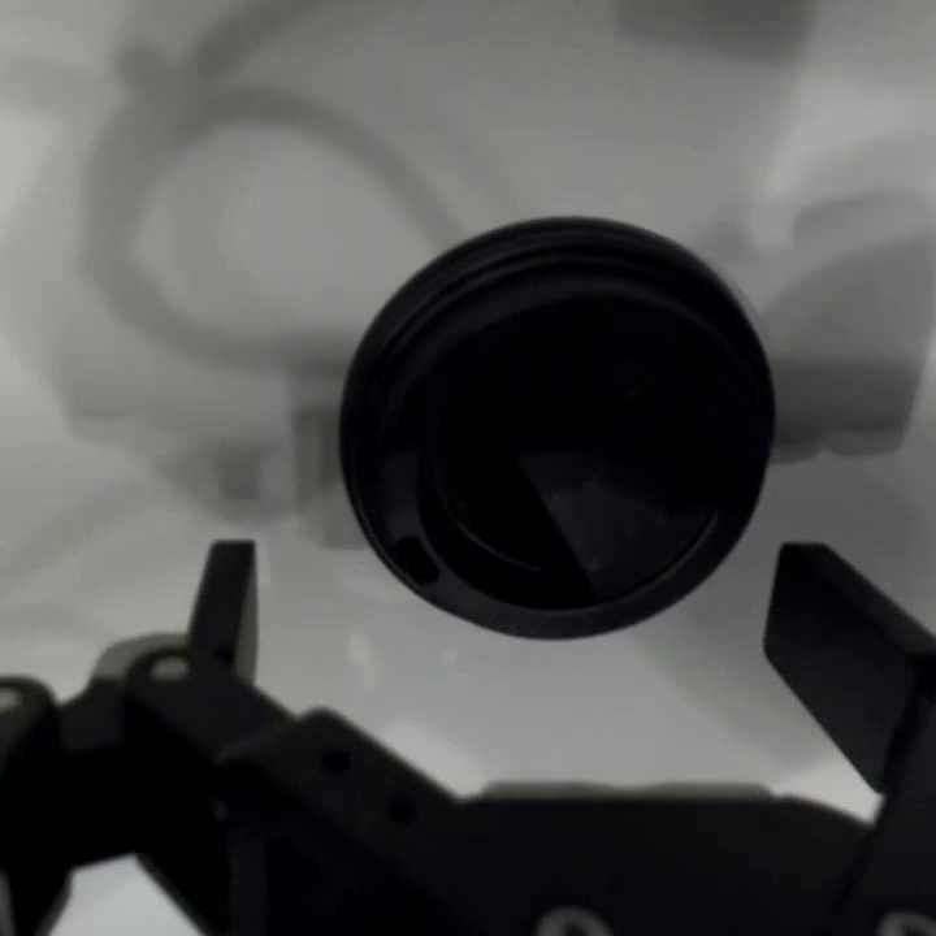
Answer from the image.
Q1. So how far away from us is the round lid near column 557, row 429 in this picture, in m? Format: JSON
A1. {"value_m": 0.154}

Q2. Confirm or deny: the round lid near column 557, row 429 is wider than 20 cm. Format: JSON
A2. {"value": false}

